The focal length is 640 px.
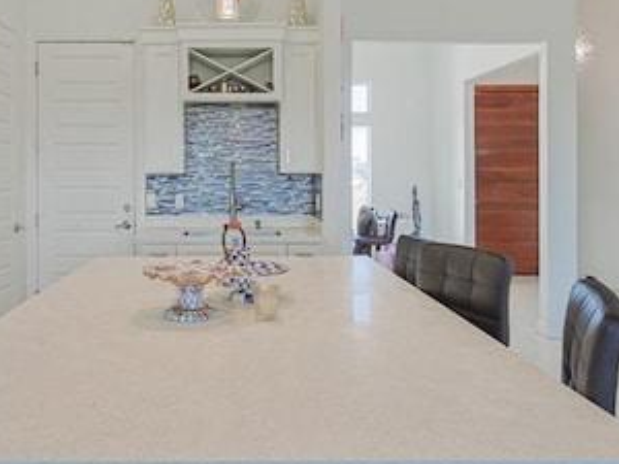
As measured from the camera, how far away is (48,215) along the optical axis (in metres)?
4.63

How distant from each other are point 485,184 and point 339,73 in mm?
3889

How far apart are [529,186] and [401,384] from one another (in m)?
6.89

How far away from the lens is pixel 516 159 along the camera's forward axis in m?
7.66

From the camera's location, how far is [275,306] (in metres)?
1.81

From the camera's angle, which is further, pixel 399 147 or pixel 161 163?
pixel 399 147

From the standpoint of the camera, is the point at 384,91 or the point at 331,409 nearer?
the point at 331,409

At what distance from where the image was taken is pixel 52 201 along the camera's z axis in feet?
15.1

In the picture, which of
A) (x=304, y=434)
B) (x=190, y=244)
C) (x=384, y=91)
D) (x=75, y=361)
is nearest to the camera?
(x=304, y=434)

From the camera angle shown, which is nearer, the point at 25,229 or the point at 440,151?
the point at 25,229

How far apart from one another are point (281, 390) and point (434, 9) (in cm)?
407

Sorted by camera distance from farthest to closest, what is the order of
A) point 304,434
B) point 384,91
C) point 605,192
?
point 384,91 → point 605,192 → point 304,434

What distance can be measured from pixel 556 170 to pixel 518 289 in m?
2.31

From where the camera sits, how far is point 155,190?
15.5ft

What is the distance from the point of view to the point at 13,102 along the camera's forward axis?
430 centimetres

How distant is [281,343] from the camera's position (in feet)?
5.19

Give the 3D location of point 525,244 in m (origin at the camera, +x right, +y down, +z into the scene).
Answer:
(2.47, 0.11, 7.80)

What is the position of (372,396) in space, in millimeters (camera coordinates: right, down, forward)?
(110, 300, 1245)

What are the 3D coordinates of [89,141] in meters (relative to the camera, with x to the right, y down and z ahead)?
(-1.66, -0.68, 4.61)

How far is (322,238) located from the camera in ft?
14.2

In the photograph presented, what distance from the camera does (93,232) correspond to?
4687 millimetres

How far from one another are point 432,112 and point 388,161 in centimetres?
86

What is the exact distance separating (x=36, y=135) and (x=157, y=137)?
96 cm
